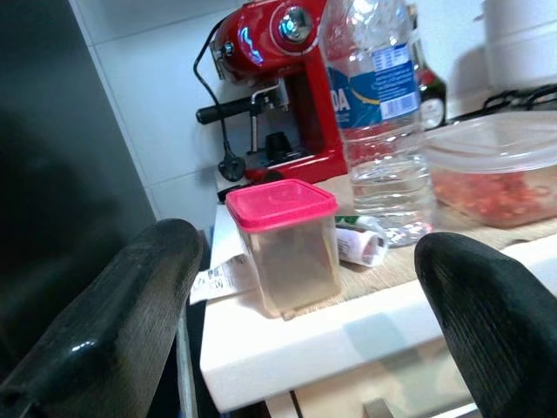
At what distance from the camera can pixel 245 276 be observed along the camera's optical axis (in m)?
0.293

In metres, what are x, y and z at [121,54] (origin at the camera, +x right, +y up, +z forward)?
(-0.283, 0.274, 0.618)

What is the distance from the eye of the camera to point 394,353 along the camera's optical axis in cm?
22.1

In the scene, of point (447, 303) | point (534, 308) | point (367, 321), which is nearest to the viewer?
point (534, 308)

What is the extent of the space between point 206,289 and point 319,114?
1.130 feet

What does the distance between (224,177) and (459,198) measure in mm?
388

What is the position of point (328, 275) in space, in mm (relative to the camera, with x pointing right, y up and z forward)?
(31, -44, 233)

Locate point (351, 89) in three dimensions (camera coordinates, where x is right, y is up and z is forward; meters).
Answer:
(0.046, 0.078, 0.229)

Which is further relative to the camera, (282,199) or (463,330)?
(282,199)

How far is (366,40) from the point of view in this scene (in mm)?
213

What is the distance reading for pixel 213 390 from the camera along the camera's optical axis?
21.2 centimetres

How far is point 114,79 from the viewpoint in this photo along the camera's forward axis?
0.625 metres

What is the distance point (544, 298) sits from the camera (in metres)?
0.063

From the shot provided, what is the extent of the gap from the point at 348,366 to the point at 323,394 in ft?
0.085

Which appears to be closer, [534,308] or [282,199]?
[534,308]

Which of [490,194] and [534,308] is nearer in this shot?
[534,308]

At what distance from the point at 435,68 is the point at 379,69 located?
0.554 metres

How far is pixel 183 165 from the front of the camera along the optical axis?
0.672 meters

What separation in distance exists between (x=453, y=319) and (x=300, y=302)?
159 mm

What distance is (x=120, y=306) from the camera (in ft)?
0.201

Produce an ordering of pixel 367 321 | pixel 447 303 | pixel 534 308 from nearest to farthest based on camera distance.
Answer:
pixel 534 308
pixel 447 303
pixel 367 321

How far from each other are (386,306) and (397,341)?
22mm

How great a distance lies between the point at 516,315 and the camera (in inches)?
2.44
